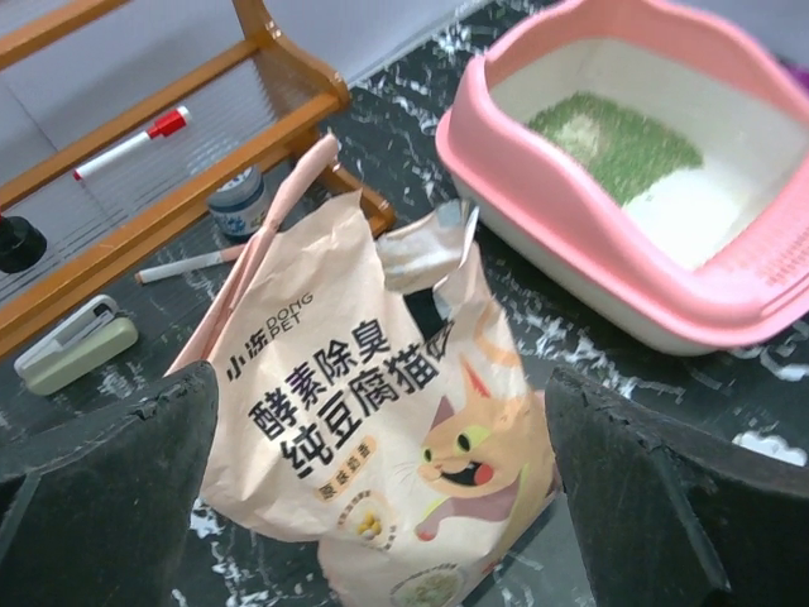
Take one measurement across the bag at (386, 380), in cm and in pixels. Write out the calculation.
Real size ≈ 21.5 cm
Edge pixels: (271, 536), (478, 257)
Size in the image = √((478 - 271)² + (536 - 257)²) = 347 px
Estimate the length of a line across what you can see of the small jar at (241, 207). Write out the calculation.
Real size ≈ 6.1 cm
Edge pixels: (218, 224), (267, 190)
Size in the image = √((267 - 218)² + (224 - 190)²) = 60 px
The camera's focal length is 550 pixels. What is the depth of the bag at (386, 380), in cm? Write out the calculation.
Distance from the camera = focal length × real size / size in the image = 550 × 21.5 / 347 = 34.1 cm
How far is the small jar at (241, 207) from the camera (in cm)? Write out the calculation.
Distance from the camera = focal length × real size / size in the image = 550 × 6.1 / 60 = 55.9 cm
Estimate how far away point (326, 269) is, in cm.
31.2
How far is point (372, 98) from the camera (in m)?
0.716
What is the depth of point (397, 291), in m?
0.316
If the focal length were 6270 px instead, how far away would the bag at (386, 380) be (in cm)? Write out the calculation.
Distance from the camera = focal length × real size / size in the image = 6270 × 21.5 / 347 = 388.5 cm
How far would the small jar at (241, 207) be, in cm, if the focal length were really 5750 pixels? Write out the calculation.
Distance from the camera = focal length × real size / size in the image = 5750 × 6.1 / 60 = 584.6 cm
